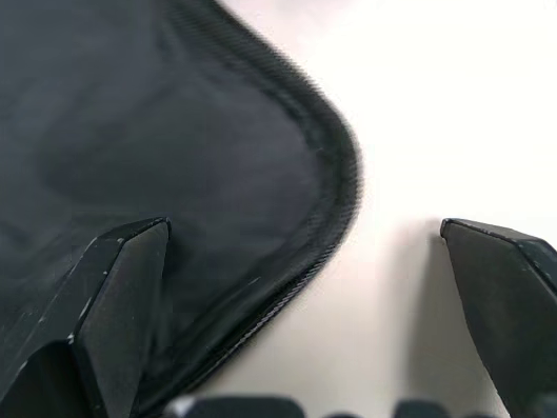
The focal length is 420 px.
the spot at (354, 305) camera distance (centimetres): 9.9
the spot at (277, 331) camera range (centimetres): 9.5
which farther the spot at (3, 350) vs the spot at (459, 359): spot at (459, 359)
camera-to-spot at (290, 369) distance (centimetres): 9.4
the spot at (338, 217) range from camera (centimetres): 10.3
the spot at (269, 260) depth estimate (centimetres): 10.0
